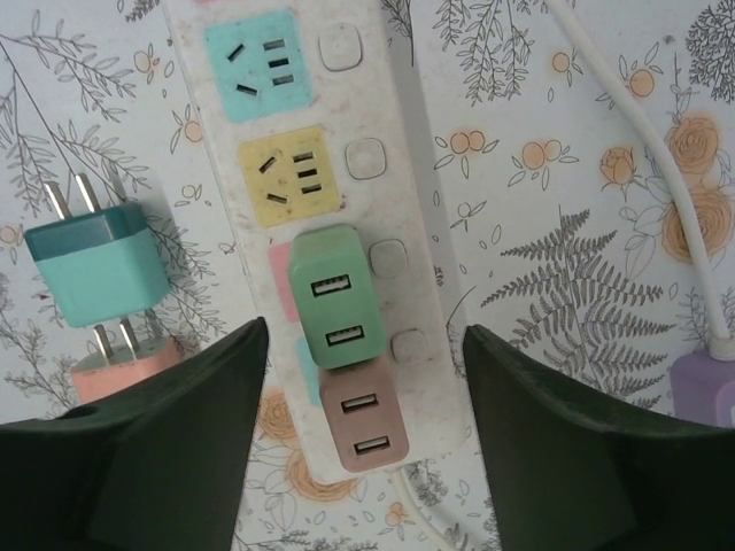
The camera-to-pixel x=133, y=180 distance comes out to 20 cm.
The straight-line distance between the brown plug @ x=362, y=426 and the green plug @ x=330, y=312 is 4 cm.
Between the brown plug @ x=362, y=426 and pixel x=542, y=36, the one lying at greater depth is pixel x=542, y=36.
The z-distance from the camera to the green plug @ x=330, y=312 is 15 cm.
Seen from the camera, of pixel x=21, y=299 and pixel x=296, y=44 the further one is pixel x=21, y=299.
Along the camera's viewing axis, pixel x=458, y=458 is 25 cm out.
